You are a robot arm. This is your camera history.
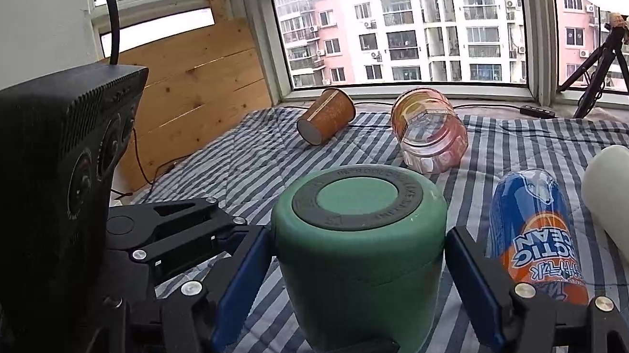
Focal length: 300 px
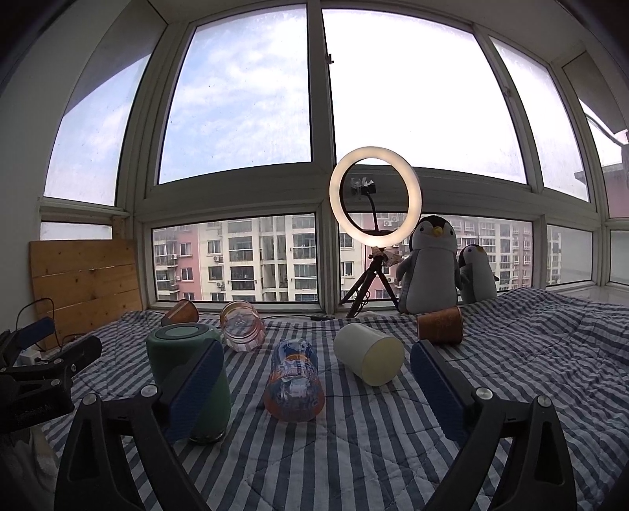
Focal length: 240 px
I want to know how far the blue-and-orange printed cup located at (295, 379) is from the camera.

Maybe 23.6 centimetres.

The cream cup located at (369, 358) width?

Best guess: 6.9 centimetres.

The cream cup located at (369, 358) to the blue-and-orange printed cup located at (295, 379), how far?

approx 11.0 centimetres

